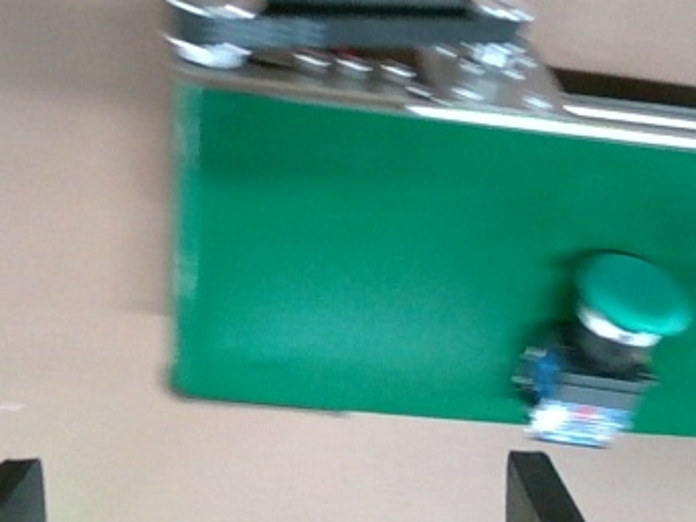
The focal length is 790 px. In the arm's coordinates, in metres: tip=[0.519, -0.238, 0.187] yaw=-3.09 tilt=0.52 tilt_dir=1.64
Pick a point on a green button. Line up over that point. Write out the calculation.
Green button: at (622, 288)
Spot straight below the gripper: (293, 150)
Gap right in the image ≈ 0.118 m
Gap up in the image ≈ -0.055 m
Image right, in the arm's axes = (cos(yaw), sin(yaw)) = (cos(-3.09), sin(-3.09)) = (-0.999, -0.052)
Image up, in the arm's axes = (-sin(yaw), cos(yaw)) = (0.052, -0.999)
Move = gap right * image right + gap up * image up = 0.118 * (-0.999, -0.052) + (-0.055) * (0.052, -0.999) = (-0.121, 0.049) m
Goal = tip + move = (0.519, -0.238) + (-0.121, 0.049) = (0.398, -0.189) m
Length of the move = sqrt((-0.121)^2 + 0.049^2) = 0.131 m
Lined up before moving (within 0.02 m)? 0.131 >= 0.02, so no
